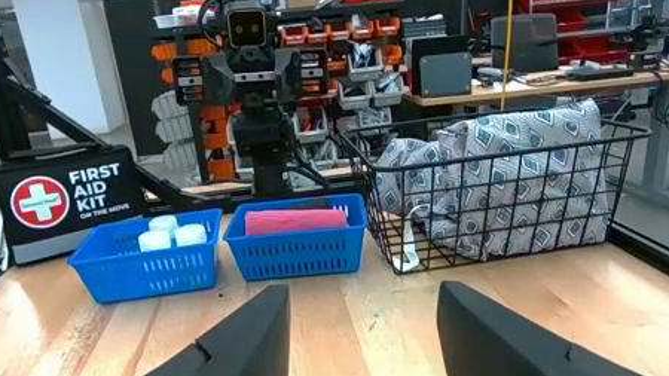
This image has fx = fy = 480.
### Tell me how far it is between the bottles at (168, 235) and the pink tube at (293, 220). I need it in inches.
Approximately 5 inches.

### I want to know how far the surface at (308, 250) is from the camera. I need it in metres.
Approximately 0.50 metres.

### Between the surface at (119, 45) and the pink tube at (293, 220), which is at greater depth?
The surface at (119, 45).

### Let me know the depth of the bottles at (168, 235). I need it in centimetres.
Approximately 51 centimetres.

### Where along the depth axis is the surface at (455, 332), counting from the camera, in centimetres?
Approximately 9 centimetres.

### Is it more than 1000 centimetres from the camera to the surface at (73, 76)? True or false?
False.

